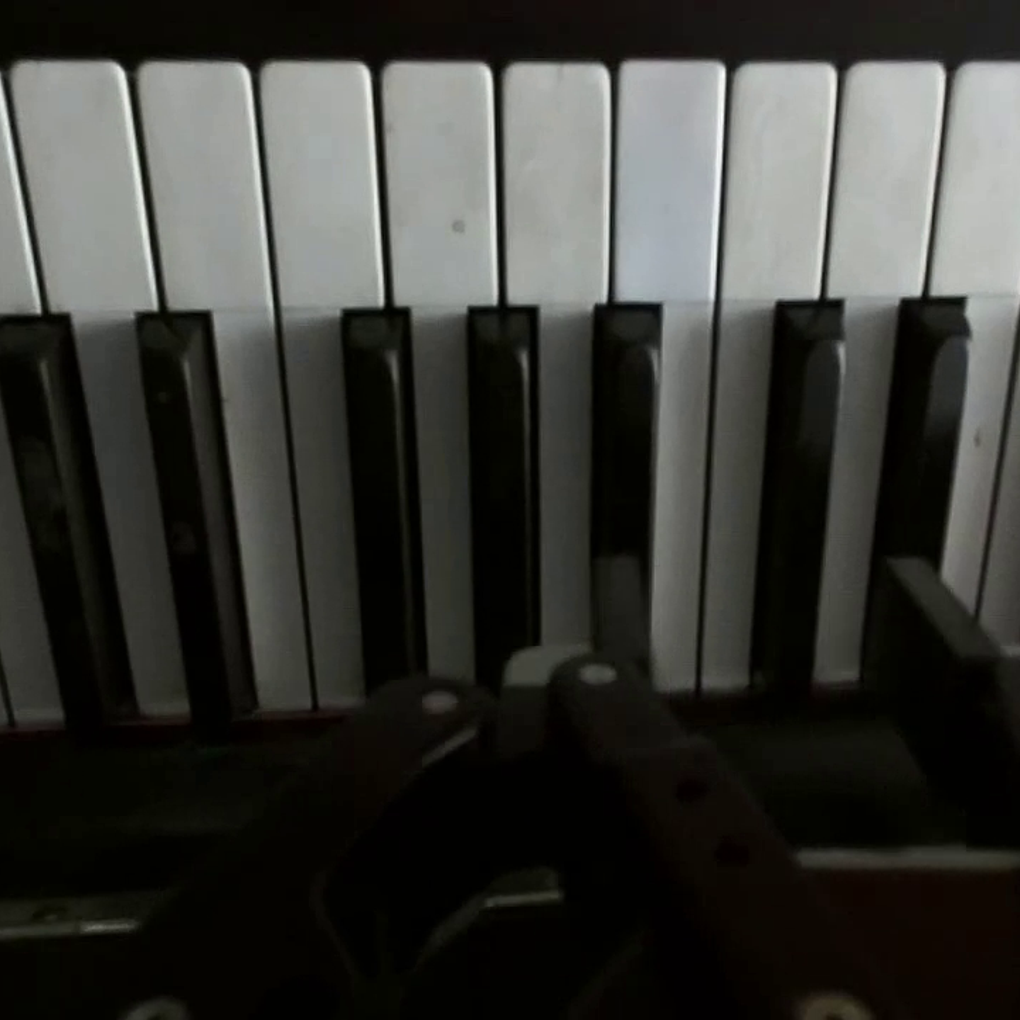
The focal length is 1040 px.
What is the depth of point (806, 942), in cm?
7.5
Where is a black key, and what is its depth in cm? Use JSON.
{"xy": [38, 359], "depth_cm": 20.9}
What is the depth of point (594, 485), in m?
0.238
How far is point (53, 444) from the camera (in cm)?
21.4
